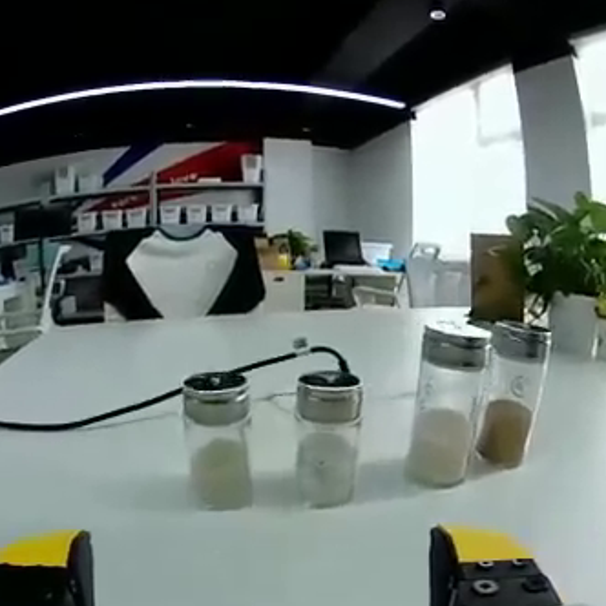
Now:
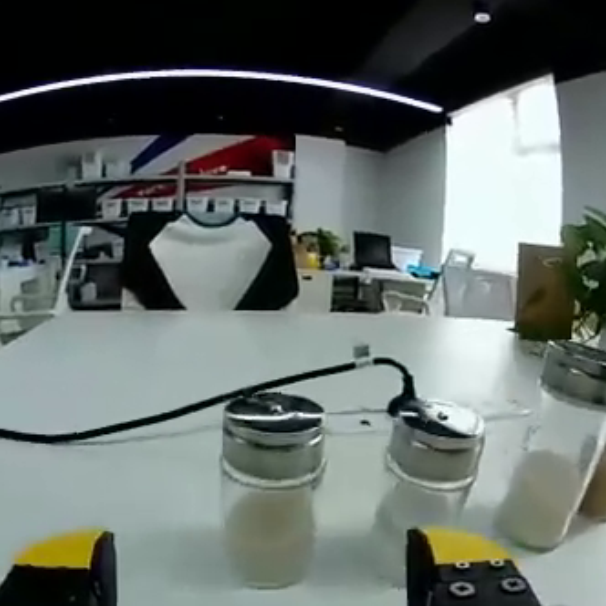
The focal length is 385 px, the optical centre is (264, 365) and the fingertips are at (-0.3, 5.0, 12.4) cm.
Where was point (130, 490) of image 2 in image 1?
[124, 456]
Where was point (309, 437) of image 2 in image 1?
[237, 393]
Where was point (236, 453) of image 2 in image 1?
[194, 410]
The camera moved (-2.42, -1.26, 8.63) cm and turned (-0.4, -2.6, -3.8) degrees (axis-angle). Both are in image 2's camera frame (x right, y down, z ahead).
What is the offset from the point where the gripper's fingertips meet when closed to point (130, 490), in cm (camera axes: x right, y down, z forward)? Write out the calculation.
Match in image 1: (124, 456)
Lens distortion: large, but it has little effect on this depth
With the camera's turn undone = (124, 456) rotated by (0.4, 2.6, 3.8) degrees = (138, 443)
Shift in y = 443 − 490 = -47 px
Pixels from centre = 443 − 365 = 78 px
Depth = (focal length × move down − pixels from centre × move ahead) / shift = (385 × (-1.26) − 78 × 8.63) / (-47) = (-485.1 − 673.14) / (-47) = -1158.24 / (-47) = 24.6 cm
Right of the camera ≈ -9.3 cm
Down from the camera ≈ 8.7 cm
From the fingertips = (right, down, depth) − fingertips = (-9.3, 8.7, 24.6) − (-0.3, 5.0, 12.4) = (-9.0, 3.7, 12.2) cm
Would closing now pinch that exact spot? no
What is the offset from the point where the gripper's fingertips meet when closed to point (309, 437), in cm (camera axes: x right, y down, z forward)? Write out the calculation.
Match in image 1: (237, 393)
Lens distortion: small
With the camera's turn undone = (237, 393) rotated by (0.4, 2.6, 3.8) degrees = (253, 389)
Shift in x = 253 − 309 = -56 px
Pixels from centre = 253 − 264 = -11 px
Depth = (focal length × move right − pixels from centre × move ahead) / shift = (385 × (-2.42) − (-11) × 8.63) / (-56) = (-931.7 − (-94.93)) / (-56) = -836.77 / (-56) = 14.9 cm
Right of the camera = (x − centre x) × depth / focal length = (309 − 264) × 14.9 / 385 = 1.7 cm
Down from the camera = (y − centre y) × depth / focal length = (437 − 365) × 14.9 / 385 = 2.8 cm
From the fingertips = (right, down, depth) − fingertips = (1.7, 2.8, 14.9) − (-0.3, 5.0, 12.4) = (2.0, -2.2, 2.5) cm
Would closing now pinch that exact spot? no
